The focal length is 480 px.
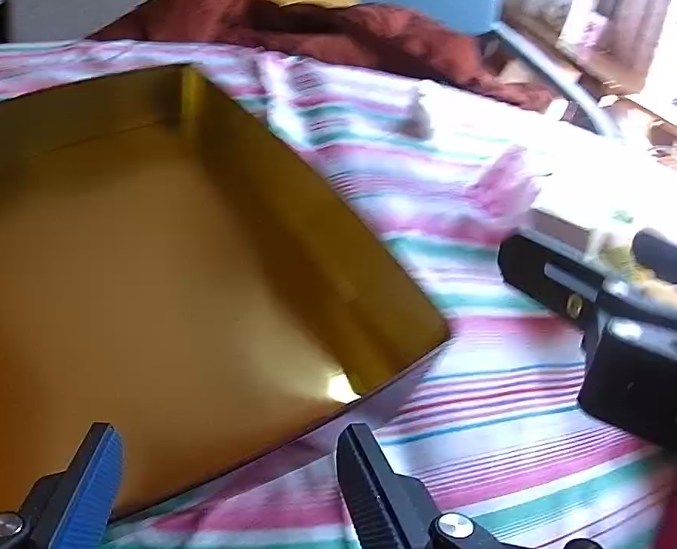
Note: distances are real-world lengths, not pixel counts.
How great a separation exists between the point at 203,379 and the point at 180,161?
0.572ft

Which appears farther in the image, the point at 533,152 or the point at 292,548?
the point at 533,152

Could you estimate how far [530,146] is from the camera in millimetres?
529

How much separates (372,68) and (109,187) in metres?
0.45

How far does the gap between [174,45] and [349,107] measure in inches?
8.36

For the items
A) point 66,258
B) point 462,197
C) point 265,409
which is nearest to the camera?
point 265,409

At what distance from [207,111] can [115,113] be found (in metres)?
0.07

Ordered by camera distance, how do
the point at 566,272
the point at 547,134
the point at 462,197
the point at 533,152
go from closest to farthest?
the point at 566,272
the point at 462,197
the point at 533,152
the point at 547,134

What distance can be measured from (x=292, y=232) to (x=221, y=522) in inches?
6.73

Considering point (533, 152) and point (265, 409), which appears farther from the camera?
point (533, 152)

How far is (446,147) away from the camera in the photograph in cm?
44.5

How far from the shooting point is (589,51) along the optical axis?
124.1 cm

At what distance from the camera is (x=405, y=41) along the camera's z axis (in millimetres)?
636

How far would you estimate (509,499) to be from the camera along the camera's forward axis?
0.701 feet

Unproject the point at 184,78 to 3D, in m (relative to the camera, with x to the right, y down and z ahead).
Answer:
(-0.107, -0.148, 0.318)

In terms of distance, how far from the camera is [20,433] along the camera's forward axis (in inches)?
6.55

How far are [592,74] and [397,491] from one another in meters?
1.23

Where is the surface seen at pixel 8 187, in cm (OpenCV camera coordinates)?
(-21.8, -6.4, 26.1)

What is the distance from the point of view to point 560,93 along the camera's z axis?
884 millimetres

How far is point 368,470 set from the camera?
0.10 meters

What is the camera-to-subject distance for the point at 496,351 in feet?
0.91

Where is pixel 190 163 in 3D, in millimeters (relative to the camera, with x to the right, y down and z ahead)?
(-102, -80, 317)

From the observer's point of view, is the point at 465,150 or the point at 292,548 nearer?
the point at 292,548
